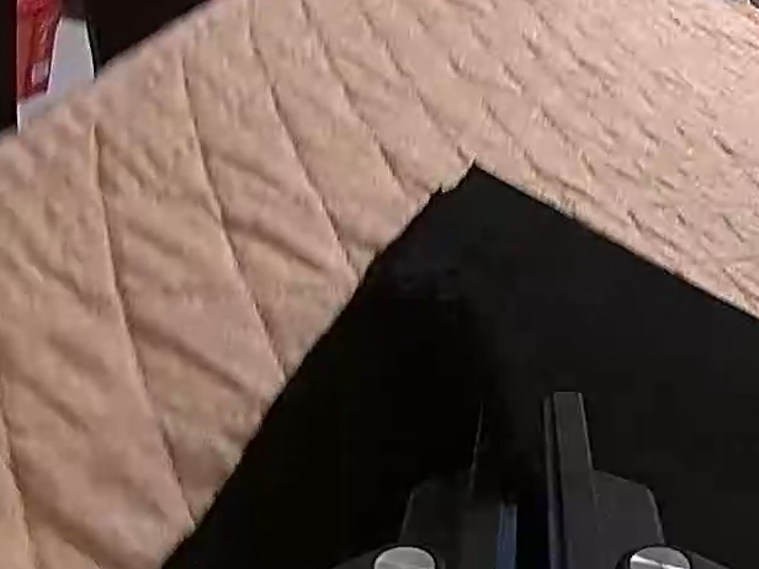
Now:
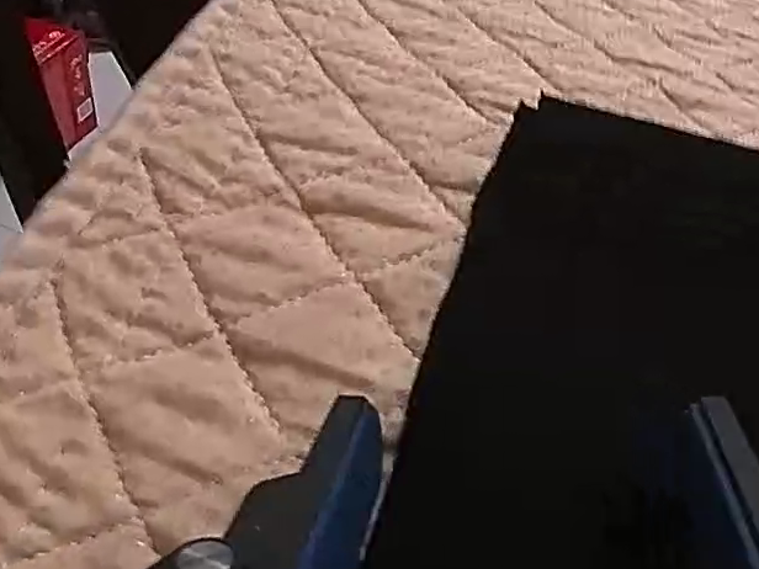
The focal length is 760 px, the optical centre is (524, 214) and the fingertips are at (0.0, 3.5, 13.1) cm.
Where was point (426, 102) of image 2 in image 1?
[357, 162]
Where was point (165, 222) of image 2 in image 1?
[99, 193]
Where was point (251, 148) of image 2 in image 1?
[193, 154]
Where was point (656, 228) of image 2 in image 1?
[533, 308]
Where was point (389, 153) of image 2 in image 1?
[312, 196]
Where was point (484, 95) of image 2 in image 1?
[410, 170]
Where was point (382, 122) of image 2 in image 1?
[313, 167]
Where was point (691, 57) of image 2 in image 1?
[610, 189]
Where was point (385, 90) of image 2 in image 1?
[324, 140]
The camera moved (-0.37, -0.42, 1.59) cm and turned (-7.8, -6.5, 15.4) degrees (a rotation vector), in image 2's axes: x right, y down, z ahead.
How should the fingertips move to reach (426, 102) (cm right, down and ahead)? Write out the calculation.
Same point in image 1: (357, 162)
Lens distortion: small
With the camera's turn undone = (357, 162) rotated by (7.8, 6.5, -15.4) degrees = (421, 95)
Disparity in y = 95 - 102 = -7 px, too small to triangulate
Depth by eye ~ 19.5 cm
Right of the camera = (x - centre x) * depth / focal length = (426 - 524) * 19.5 / 760 = -2.5 cm
Down from the camera = (y - centre y) * depth / focal length = (102 - 214) * 19.5 / 760 = -2.9 cm
Offset = (right, down, depth) - fingertips = (-2.5, -2.9, 19.5) - (0.0, 3.5, 13.1) = (-2.5, -6.4, 6.4) cm
Would closing now pinch that exact spot? no
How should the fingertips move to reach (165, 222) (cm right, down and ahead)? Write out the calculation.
Same point in image 1: (99, 193)
Lens distortion: too large to triangulate
Depth by eye ~ 14.4 cm
Right of the camera ~ -7.4 cm
Down from the camera ~ 0.2 cm
Offset = (right, down, depth) - fingertips = (-7.4, 0.2, 14.4) - (0.0, 3.5, 13.1) = (-7.4, -3.3, 1.3) cm
Would closing now pinch that exact spot? no
